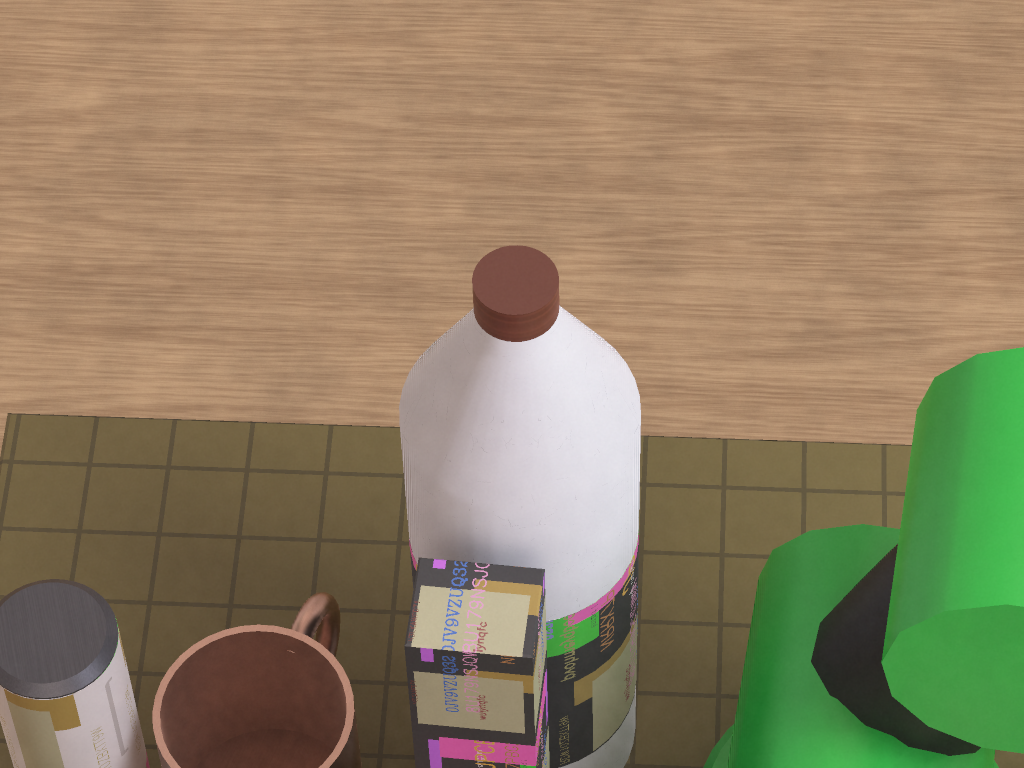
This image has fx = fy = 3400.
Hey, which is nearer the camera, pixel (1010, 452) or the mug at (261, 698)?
pixel (1010, 452)

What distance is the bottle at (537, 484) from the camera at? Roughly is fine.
roughly 1.2 meters

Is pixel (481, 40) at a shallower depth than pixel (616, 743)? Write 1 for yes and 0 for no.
0

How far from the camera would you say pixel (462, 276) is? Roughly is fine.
roughly 2.5 meters

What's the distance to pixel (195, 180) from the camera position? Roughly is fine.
roughly 2.5 meters

